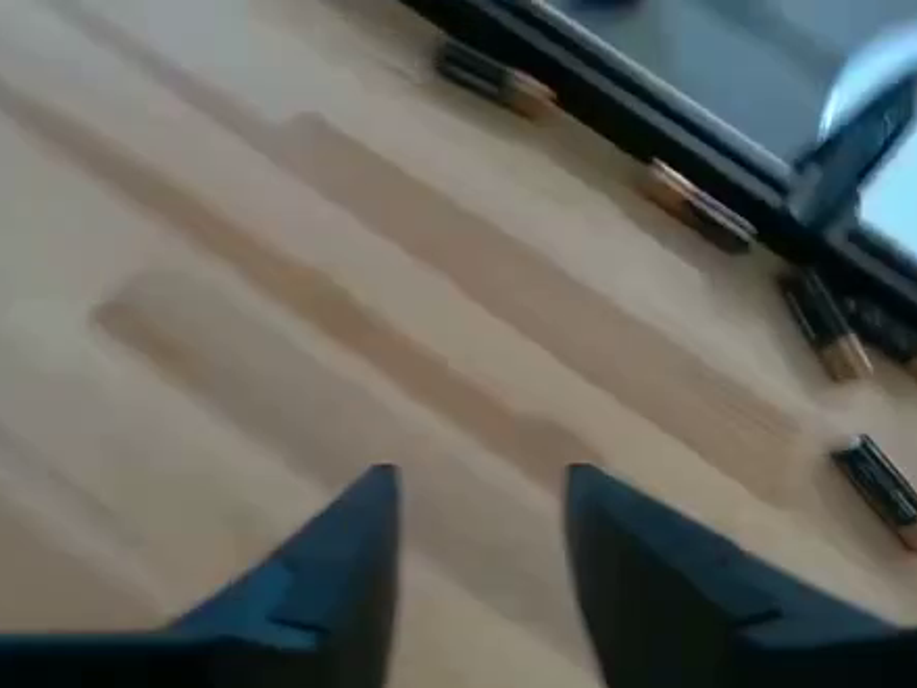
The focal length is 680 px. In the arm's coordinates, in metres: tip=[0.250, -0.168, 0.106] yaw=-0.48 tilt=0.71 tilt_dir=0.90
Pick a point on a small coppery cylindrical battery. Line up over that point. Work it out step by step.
Small coppery cylindrical battery: at (861, 459)
Going straight down, the gripper lands at: (403, 550)
Gap right in the image ≈ 0.171 m
Gap up in the image ≈ 0.034 m
Image right, in the arm's axes = (cos(yaw), sin(yaw)) = (cos(-0.48), sin(-0.48)) = (0.887, -0.462)
Image up, in the arm's axes = (-sin(yaw), cos(yaw)) = (0.462, 0.887)
Move = gap right * image right + gap up * image up = 0.171 * (0.887, -0.462) + 0.034 * (0.462, 0.887) = (0.167, -0.049) m
New position = tip + move = (0.250, -0.168) + (0.167, -0.049) = (0.417, -0.217) m
Length of the move = sqrt(0.167^2 + (-0.049)^2) = 0.174 m
Already lined up (within 0.02 m)? 0.174 >= 0.02, so no
